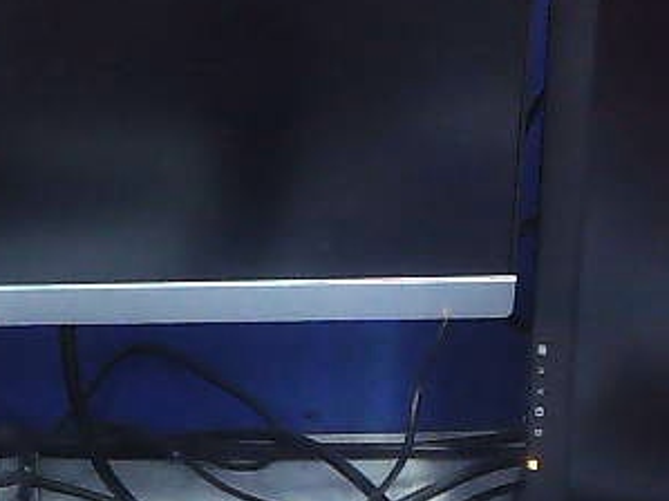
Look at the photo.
The surface at (303,177) is how far from the camera?
A: 0.194 meters
B: 0.373 meters
C: 0.101 meters
Answer: B
Does the gap between the lens and the surface at (533,343) exceed 0.5 meters?
A: No
B: Yes
Answer: A
depth of the surface at (462,50)
A: 0.368 meters
B: 0.688 meters
C: 1.287 meters
D: 0.196 meters
Answer: A
Find the distance between the surface at (104,12) and the camera.
A: 0.351 meters
B: 0.190 meters
C: 0.102 meters
Answer: A
I want to know how far the surface at (303,177) is from the surface at (104,12).
A: 0.058 meters
B: 0.090 meters
Answer: B
which one closer to camera, the surface at (341,267) or the surface at (462,358)?
A: the surface at (462,358)
B: the surface at (341,267)
Answer: B
Depth reading at the surface at (153,300)?
A: 0.378 meters
B: 1.269 meters
C: 0.693 meters
Answer: A
Next, the distance between the surface at (462,358) and the surface at (153,300).
A: 0.114 meters
B: 0.239 meters
C: 1.054 meters
D: 0.501 meters
Answer: B
